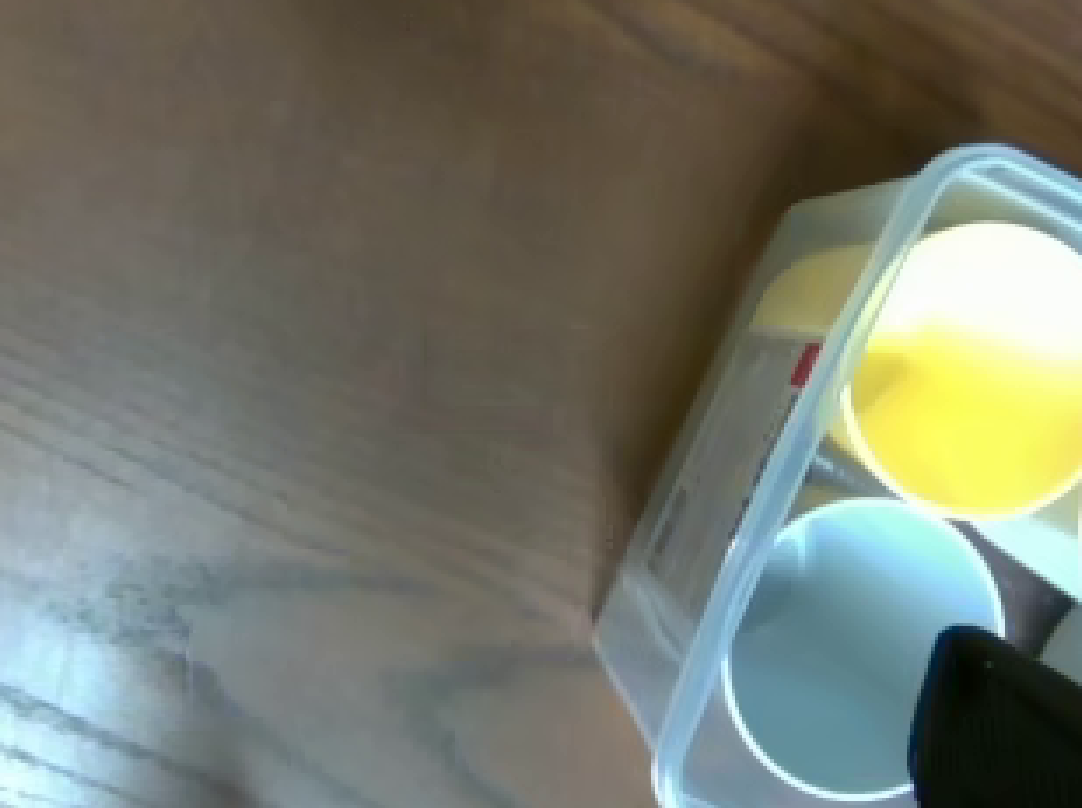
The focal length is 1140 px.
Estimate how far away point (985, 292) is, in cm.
29.3
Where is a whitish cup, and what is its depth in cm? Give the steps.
Position in the image: (877, 578)
Opposite edges: (777, 771), (931, 516)
Size in pixels = sqrt((931 - 777)^2 + (771 - 516)^2) = 298 px
Actual size: about 7.7 cm
Depth = focal length * actual size / size in pixels = 1140 * 7.7 / 298 = 29.5 cm
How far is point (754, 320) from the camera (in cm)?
35.2
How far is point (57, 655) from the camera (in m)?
0.345
